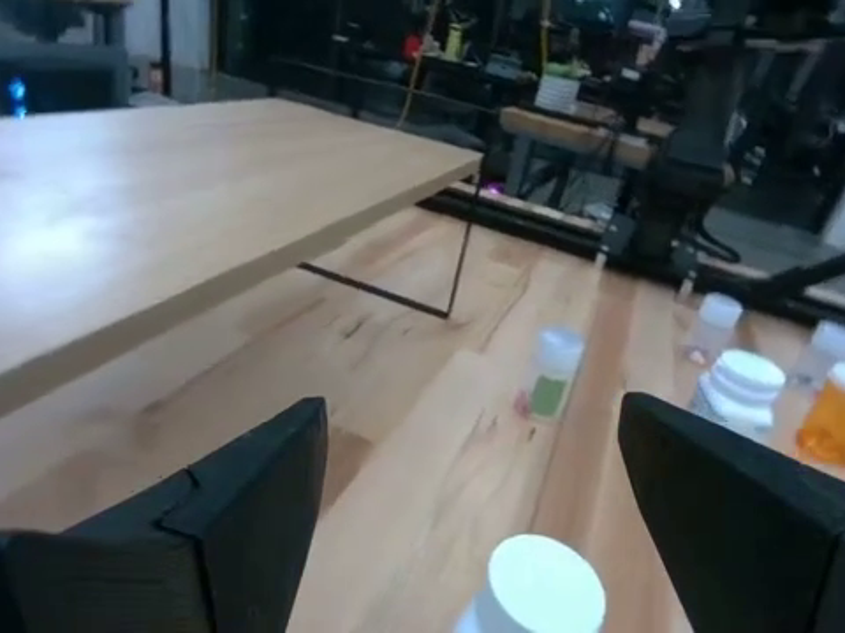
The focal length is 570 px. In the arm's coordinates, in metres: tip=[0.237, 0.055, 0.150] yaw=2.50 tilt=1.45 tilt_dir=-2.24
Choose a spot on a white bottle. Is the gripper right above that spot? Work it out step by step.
White bottle: pixel (742, 380)
Where the gripper would land: below the picture
Gap right in the picture ≈ 0.204 m
Gap up in the picture ≈ 0.203 m
Picture right, in the arm's axes = (cos(yaw), sin(yaw)) = (cos(2.50), sin(2.50)) = (-0.801, 0.598)
Picture up, in the arm's axes = (-sin(yaw), cos(yaw)) = (-0.598, -0.801)
Move = gap right × picture right + gap up × picture up = 0.204 × (-0.801, 0.598) + 0.203 × (-0.598, -0.801) = (-0.285, -0.041) m
Target = tip + move = (0.237, 0.055) + (-0.285, -0.041) = (-0.048, 0.014) m
Distance to move = √((-0.285)² + (-0.041)²) = 0.288 m
Lined up (within 0.02 m)? 0.288 ≥ 0.02, so no
